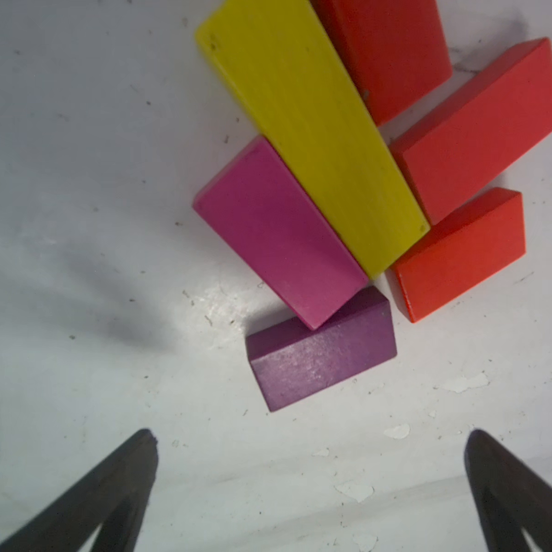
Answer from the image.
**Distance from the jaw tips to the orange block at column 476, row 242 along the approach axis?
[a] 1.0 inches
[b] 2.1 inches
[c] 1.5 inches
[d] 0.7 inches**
b

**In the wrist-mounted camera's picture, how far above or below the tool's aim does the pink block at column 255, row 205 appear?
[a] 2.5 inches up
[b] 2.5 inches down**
a

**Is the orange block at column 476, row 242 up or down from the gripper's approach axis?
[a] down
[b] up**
b

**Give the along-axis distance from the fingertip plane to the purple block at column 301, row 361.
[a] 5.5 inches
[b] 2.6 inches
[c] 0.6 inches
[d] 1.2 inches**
d

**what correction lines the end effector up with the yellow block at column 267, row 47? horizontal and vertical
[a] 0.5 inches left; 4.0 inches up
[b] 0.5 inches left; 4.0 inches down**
a

